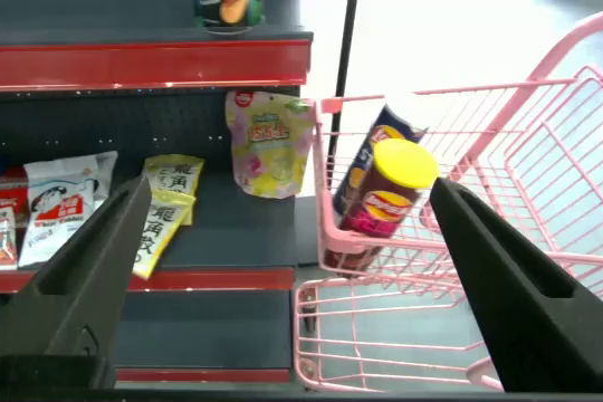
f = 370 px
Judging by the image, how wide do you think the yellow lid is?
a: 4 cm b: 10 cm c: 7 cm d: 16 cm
c

